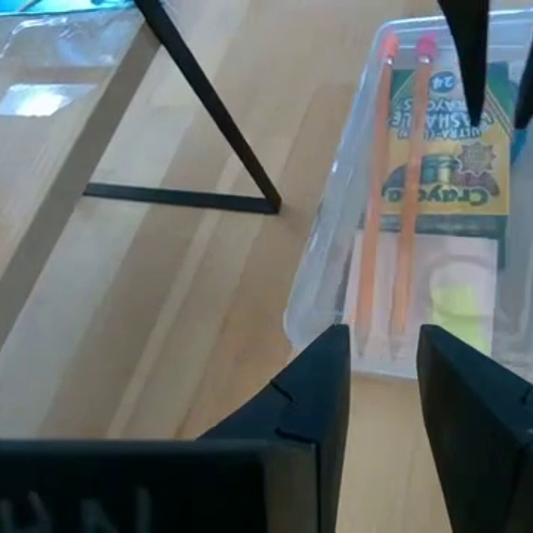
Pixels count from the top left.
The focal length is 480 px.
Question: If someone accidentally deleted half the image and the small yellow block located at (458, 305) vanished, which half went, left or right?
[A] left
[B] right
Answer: B

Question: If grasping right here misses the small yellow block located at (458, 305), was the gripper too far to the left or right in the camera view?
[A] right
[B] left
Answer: B

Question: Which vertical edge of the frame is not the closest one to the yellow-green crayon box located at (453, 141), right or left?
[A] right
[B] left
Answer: B

